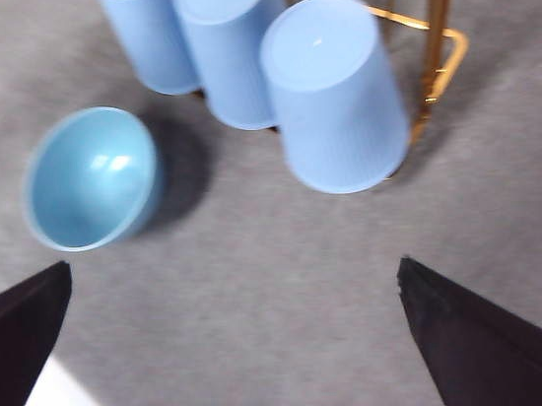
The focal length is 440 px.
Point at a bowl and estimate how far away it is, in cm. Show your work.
Position in the image: (91, 178)
Endpoints: (24, 200), (159, 155)
Apparent size = √((159 - 24)² + (200 - 155)²) = 142 px
True size ≈ 12.0 cm
Depth = focal length × true size / apparent size = 440 × 12.0 / 142 = 37.2 cm
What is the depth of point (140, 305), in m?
0.370
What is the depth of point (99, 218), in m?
0.397
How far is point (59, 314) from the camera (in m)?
0.115
